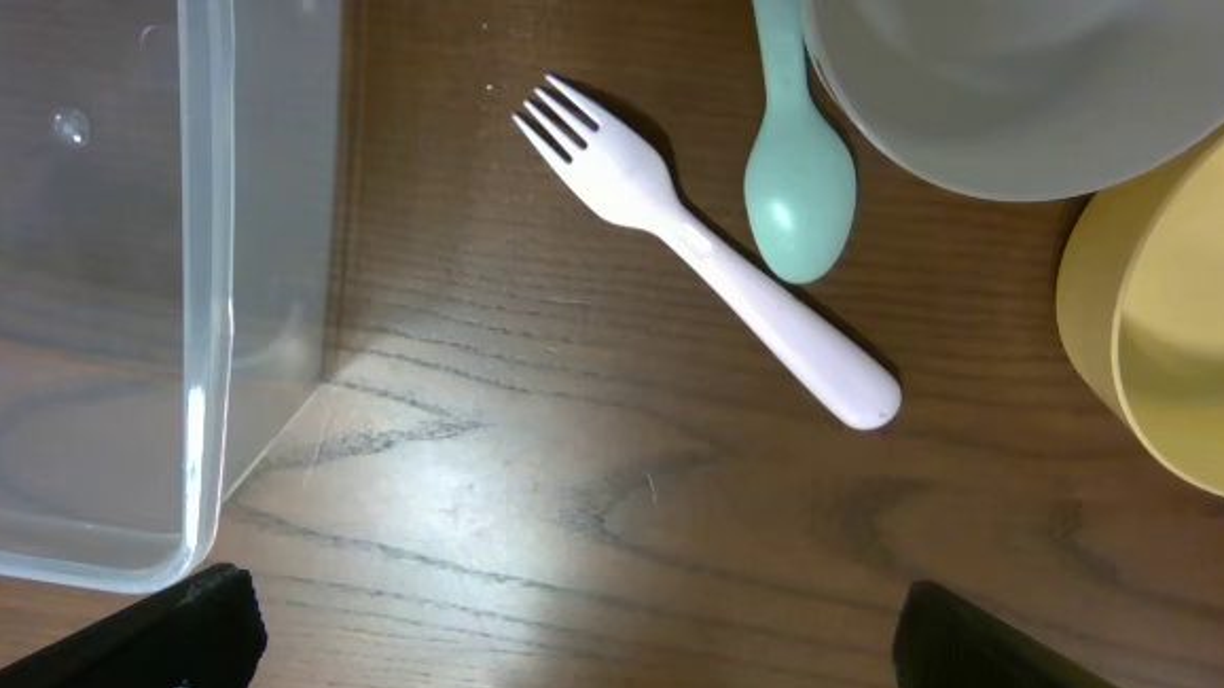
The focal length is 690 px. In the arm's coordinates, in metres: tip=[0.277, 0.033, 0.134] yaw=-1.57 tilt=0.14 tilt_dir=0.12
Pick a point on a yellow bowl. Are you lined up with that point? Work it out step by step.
Yellow bowl: pixel (1121, 286)
Going straight down, the gripper lands at: (577, 356)
Offset right in the picture ≈ 0.142 m
Offset up in the picture ≈ 0.034 m
Picture right, in the arm's axes = (cos(yaw), sin(yaw)) = (cos(-1.57), sin(-1.57)) = (0.001, -1.000)
Picture up, in the arm's axes = (-sin(yaw), cos(yaw)) = (1.000, 0.001)
Move = offset right × picture right + offset up × picture up = 0.142 × (0.001, -1.000) + 0.034 × (1.000, 0.001) = (0.034, -0.142) m
Target = tip + move = (0.277, 0.033) + (0.034, -0.142) = (0.311, -0.109) m
Distance to move = √(0.034² + (-0.142)²) = 0.146 m
Lined up (within 0.02 m)? 0.146 ≥ 0.02, so no
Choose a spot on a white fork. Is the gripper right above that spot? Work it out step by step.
White fork: pixel (613, 170)
Going straight down, the gripper lands at: (577, 356)
Offset right in the picture ≈ 0.010 m
Offset up in the picture ≈ 0.061 m
Picture right, in the arm's axes = (cos(yaw), sin(yaw)) = (cos(-1.57), sin(-1.57)) = (0.001, -1.000)
Picture up, in the arm's axes = (-sin(yaw), cos(yaw)) = (1.000, 0.001)
Move = offset right × picture right + offset up × picture up = 0.010 × (0.001, -1.000) + 0.061 × (1.000, 0.001) = (0.061, -0.010) m
Target = tip + move = (0.277, 0.033) + (0.061, -0.010) = (0.338, 0.023) m
Distance to move = √(0.061² + (-0.010)²) = 0.062 m
Lined up (within 0.02 m)? 0.062 ≥ 0.02, so no
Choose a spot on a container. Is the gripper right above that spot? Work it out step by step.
Container: pixel (119, 125)
Going straight down, the gripper lands at: (577, 356)
Offset right in the picture ≈ -0.148 m
Offset up in the picture ≈ 0.074 m
Picture right, in the arm's axes = (cos(yaw), sin(yaw)) = (cos(-1.57), sin(-1.57)) = (0.001, -1.000)
Picture up, in the arm's axes = (-sin(yaw), cos(yaw)) = (1.000, 0.001)
Move = offset right × picture right + offset up × picture up = -0.148 × (0.001, -1.000) + 0.074 × (1.000, 0.001) = (0.074, 0.148) m
Target = tip + move = (0.277, 0.033) + (0.074, 0.148) = (0.351, 0.181) m
Distance to move = √(0.074² + 0.148²) = 0.165 m
Lined up (within 0.02 m)? 0.165 ≥ 0.02, so no
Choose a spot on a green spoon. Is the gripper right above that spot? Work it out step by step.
Green spoon: pixel (801, 172)
Going straight down, the gripper lands at: (577, 356)
Offset right in the picture ≈ 0.067 m
Offset up in the picture ≈ 0.061 m
Picture right, in the arm's axes = (cos(yaw), sin(yaw)) = (cos(-1.57), sin(-1.57)) = (0.001, -1.000)
Picture up, in the arm's axes = (-sin(yaw), cos(yaw)) = (1.000, 0.001)
Move = offset right × picture right + offset up × picture up = 0.067 × (0.001, -1.000) + 0.061 × (1.000, 0.001) = (0.061, -0.067) m
Target = tip + move = (0.277, 0.033) + (0.061, -0.067) = (0.338, -0.034) m
Distance to move = √(0.061² + (-0.067)²) = 0.091 m
Lined up (within 0.02 m)? 0.091 ≥ 0.02, so no
